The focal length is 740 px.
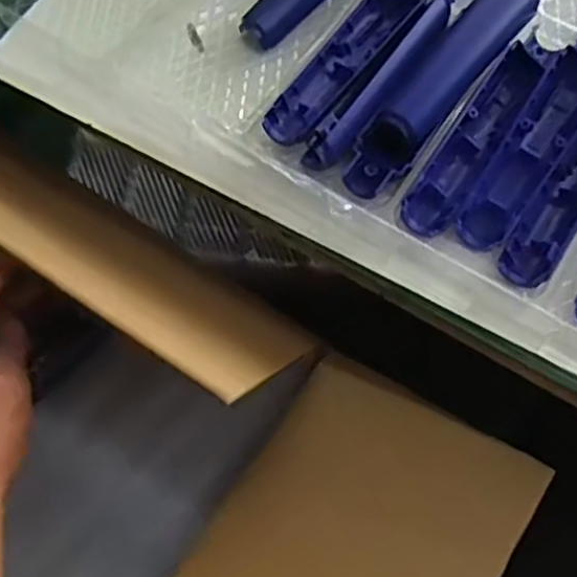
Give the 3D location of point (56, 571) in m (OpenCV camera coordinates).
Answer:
(-0.170, 0.206, 0.535)

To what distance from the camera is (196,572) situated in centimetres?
49.7

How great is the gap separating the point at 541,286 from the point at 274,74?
223 millimetres

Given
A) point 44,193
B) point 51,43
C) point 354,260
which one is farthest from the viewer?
point 44,193

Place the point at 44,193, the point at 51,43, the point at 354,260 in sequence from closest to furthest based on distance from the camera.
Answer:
the point at 354,260, the point at 51,43, the point at 44,193

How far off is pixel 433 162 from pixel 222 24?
0.19m

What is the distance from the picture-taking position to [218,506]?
1.692ft

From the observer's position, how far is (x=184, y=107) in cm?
50.0

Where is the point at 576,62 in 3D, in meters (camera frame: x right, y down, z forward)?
(0.188, -0.147, 0.492)

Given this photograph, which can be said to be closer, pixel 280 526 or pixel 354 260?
pixel 354 260

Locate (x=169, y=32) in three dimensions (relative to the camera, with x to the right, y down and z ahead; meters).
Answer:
(-0.084, -0.179, 0.528)

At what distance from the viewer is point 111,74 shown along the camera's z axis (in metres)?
0.51

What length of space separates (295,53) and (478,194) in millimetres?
159

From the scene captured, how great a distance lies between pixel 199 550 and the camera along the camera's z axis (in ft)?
1.65

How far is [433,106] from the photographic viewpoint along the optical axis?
473 millimetres

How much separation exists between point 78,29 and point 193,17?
3.17 inches

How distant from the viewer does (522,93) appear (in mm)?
488

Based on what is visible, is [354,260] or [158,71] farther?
[158,71]

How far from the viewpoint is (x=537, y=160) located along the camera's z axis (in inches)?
18.39

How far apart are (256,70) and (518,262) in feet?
0.72

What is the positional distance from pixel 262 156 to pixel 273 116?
31 mm

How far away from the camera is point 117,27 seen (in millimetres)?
525

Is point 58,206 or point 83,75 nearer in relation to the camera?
point 83,75
